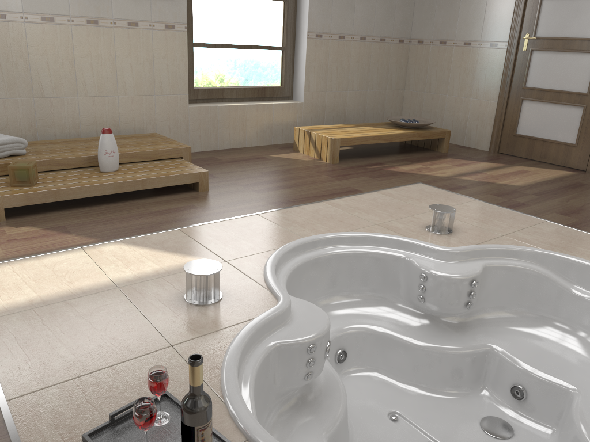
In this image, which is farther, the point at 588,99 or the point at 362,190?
the point at 588,99

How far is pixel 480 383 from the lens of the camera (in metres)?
2.56

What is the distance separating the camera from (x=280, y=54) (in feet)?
16.5

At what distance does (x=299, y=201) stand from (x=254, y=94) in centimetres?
203

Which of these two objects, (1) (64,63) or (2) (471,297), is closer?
(2) (471,297)

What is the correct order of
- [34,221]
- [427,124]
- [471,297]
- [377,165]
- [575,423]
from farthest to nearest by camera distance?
[427,124]
[377,165]
[34,221]
[471,297]
[575,423]

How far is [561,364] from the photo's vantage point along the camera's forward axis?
2.40 metres

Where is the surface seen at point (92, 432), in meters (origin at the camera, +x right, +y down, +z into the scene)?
(-0.51, 0.53, 1.29)

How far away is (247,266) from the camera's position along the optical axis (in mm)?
2323

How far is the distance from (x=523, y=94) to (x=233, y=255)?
377 cm

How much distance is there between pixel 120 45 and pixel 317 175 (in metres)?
1.80

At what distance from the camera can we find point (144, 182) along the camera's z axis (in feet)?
10.3

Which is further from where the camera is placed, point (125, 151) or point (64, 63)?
point (64, 63)

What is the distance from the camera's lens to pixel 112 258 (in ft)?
7.64

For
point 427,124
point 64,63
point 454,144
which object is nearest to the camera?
point 64,63

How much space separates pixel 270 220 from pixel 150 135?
1.63 m

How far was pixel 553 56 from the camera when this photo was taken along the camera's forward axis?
4.64 metres

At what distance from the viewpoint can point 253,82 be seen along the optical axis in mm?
4935

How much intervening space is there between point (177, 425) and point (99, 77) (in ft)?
10.6

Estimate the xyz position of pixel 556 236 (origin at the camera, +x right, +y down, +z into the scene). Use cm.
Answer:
(149, 9, 290)

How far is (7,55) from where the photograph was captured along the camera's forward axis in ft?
11.4

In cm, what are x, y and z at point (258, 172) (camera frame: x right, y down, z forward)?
(-28, -37, 396)

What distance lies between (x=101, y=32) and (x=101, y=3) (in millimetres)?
199
